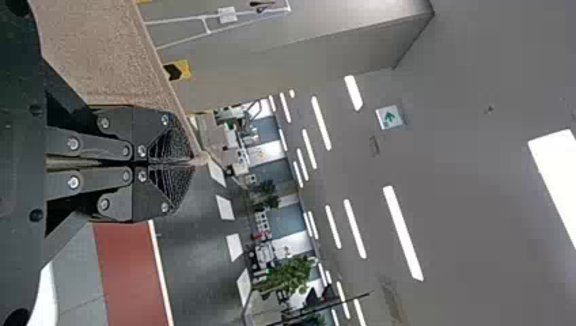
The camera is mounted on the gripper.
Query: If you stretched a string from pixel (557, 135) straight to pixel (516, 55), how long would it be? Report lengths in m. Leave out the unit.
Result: 0.51
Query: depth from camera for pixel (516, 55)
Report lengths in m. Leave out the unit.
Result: 1.69
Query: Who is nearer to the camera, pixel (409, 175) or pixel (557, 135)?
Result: pixel (557, 135)
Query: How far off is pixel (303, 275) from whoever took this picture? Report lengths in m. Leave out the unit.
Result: 8.70
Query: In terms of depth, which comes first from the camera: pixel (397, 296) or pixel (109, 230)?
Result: pixel (109, 230)
